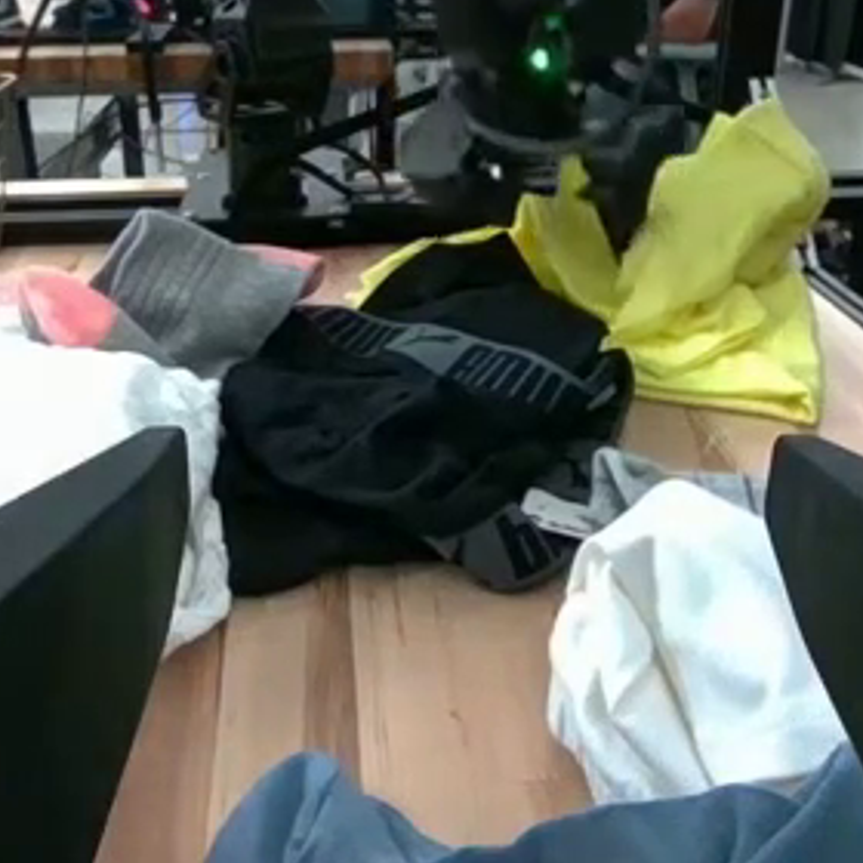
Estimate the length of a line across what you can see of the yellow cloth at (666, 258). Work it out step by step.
Actual size ≈ 15.3 cm
Opposite edges: (521, 254), (792, 263)
Size in the image = √((792 - 521)² + (263 - 254)²) = 271 px
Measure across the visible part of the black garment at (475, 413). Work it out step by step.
Actual size ≈ 19.6 cm
Opposite edges: (224, 419), (625, 410)
Size in the image = √((625 - 224)² + (419 - 410)²) = 401 px
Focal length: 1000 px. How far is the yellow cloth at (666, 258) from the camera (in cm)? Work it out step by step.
Depth = focal length · actual size / size in the image = 1000 · 15.3 / 271 = 56.5 cm
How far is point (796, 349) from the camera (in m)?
0.541
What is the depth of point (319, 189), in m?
0.815
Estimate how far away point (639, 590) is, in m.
0.285
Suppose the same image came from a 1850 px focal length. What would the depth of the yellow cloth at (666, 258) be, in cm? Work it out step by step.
Depth = focal length · actual size / size in the image = 1850 · 15.3 / 271 = 104.4 cm
